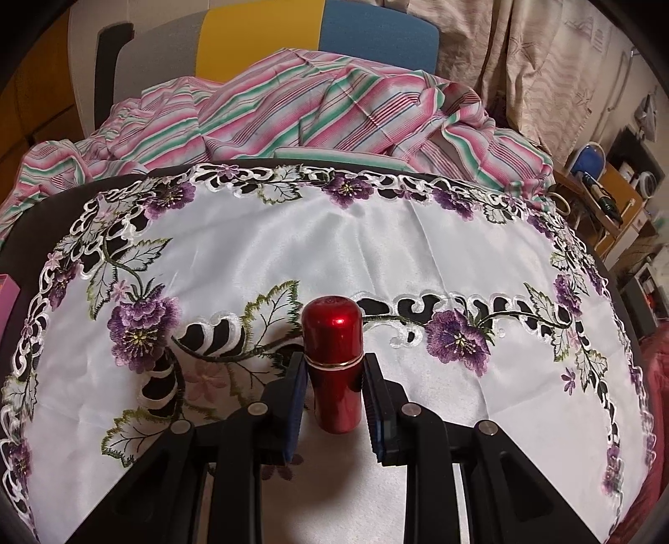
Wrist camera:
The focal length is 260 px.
In the image, to move the embroidered white cloth at pixel (335,259) to the striped pink-green fabric at pixel (314,104), is the direction down or up? -> up
If a person carried the embroidered white cloth at pixel (335,259) to the upright red metal cylinder, would they be moving it farther from the camera or closer to the camera? -> closer
Is the upright red metal cylinder too wide to fit between the fingers when they open to 1.2 cm? (Y/N) -> Y
Tell me whether the upright red metal cylinder needs to go down or up in the image to reach the striped pink-green fabric at pixel (314,104). -> up
Is the embroidered white cloth at pixel (335,259) closer to the camera than the striped pink-green fabric at pixel (314,104)? Answer closer if so, farther if not. -> closer
